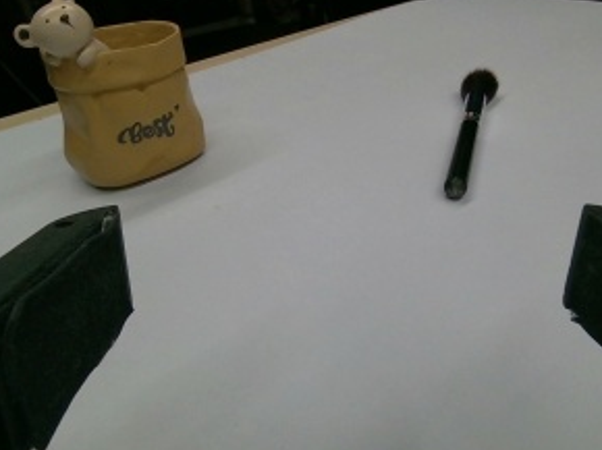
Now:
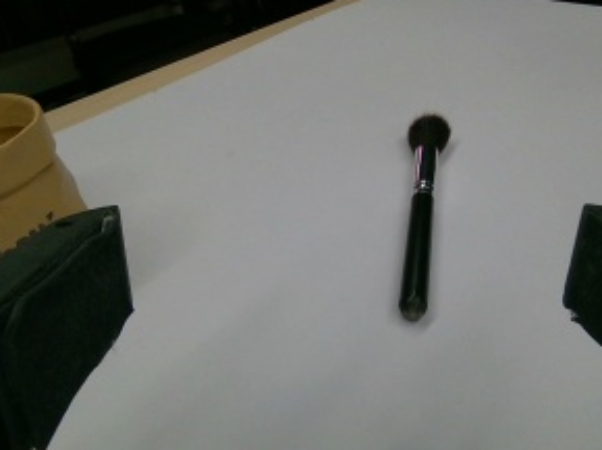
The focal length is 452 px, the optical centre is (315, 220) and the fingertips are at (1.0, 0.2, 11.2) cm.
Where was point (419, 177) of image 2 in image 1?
[468, 111]
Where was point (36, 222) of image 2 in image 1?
[167, 109]
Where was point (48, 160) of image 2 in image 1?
[180, 65]
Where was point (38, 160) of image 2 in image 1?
[175, 62]
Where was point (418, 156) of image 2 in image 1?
[467, 98]
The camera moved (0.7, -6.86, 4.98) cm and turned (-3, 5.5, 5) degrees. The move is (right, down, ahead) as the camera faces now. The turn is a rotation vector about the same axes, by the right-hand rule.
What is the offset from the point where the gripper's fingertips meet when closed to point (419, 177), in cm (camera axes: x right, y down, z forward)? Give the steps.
In image 1: (468, 111)
Lens distortion: small
With the camera's turn undone = (468, 111) rotated by (3, -5.5, -5) degrees = (412, 78)
Disparity in y = 78 - 177 = -99 px
Pixels from centre = 78 - 220 = -142 px
Depth = (focal length × move down - pixels from centre × move ahead) / disparity = (452 × (-6.86) - (-142) × 4.98) / (-99) = (-3100.72 - (-707.16)) / (-99) = -2393.56 / (-99) = 24.2 cm
Right of the camera = (x - centre x) × depth / focal length = (419 - 315) × 24.2 / 452 = 5.6 cm
Down from the camera = (y - centre y) × depth / focal length = (177 - 220) × 24.2 / 452 = -2.3 cm
Offset = (right, down, depth) - fingertips = (5.6, -2.3, 24.2) - (1.0, 0.2, 11.2) = (4.6, -2.5, 13.0) cm
Between the fingers? no
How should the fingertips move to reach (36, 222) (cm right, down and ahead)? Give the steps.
In image 1: (167, 109)
Lens distortion: small
With the camera's turn undone = (167, 109) rotated by (3, -5.5, -5) degrees = (104, 95)
Disparity in y = 95 - 222 = -127 px
Pixels from centre = 95 - 220 = -125 px
Depth = (focal length × move down - pixels from centre × move ahead) / disparity = (452 × (-6.86) - (-125) × 4.98) / (-127) = (-3100.72 - (-622.5)) / (-127) = -2478.22 / (-127) = 19.5 cm
Right of the camera ≈ -12.2 cm
Down from the camera ≈ 0.1 cm
Offset = (right, down, depth) - fingertips = (-12.2, 0.1, 19.5) - (1.0, 0.2, 11.2) = (-13.2, -0.1, 8.3) cm
Between the fingers? no
